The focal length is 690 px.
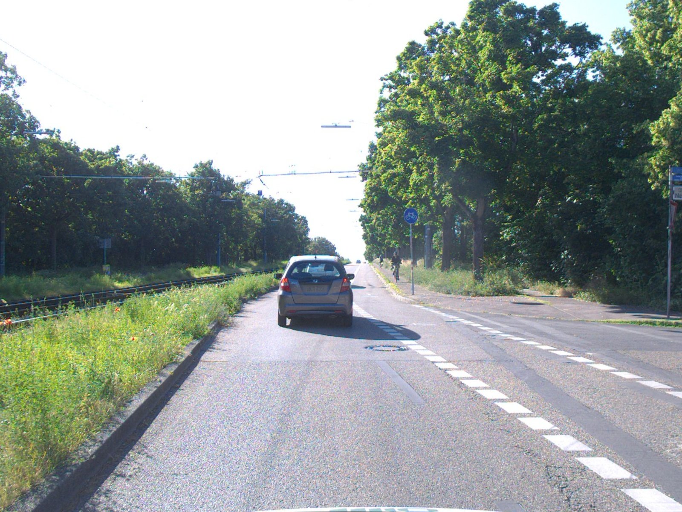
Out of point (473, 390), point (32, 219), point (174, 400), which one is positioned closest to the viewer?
point (174, 400)

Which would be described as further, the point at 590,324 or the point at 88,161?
the point at 88,161

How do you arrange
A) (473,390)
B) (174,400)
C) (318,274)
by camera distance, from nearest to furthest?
(174,400) → (473,390) → (318,274)

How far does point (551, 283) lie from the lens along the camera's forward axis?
26.5m

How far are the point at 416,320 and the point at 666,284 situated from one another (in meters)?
8.82

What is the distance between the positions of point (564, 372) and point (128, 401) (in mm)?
5608

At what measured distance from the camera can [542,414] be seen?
6.65 m

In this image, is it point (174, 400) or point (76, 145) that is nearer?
point (174, 400)

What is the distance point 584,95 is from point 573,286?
21.9 ft

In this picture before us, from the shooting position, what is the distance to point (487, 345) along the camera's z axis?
11.9m

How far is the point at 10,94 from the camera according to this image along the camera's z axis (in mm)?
45947

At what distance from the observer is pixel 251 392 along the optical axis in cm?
765

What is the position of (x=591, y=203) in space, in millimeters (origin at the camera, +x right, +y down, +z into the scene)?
(9704, -1936, 26555)

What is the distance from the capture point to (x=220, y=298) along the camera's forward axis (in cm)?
1630

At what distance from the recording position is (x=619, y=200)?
831 inches

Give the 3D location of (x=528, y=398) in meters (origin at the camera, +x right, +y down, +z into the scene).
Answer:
(2.02, 1.46, 7.40)

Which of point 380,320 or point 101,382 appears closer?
point 101,382

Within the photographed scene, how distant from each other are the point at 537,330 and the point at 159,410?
32.2ft

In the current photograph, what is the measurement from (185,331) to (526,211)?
27.9 metres

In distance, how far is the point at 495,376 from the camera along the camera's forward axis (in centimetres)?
875

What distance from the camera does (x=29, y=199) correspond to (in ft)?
176

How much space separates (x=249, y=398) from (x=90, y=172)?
49211mm

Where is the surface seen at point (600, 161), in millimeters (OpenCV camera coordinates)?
(10319, -3562, 27269)
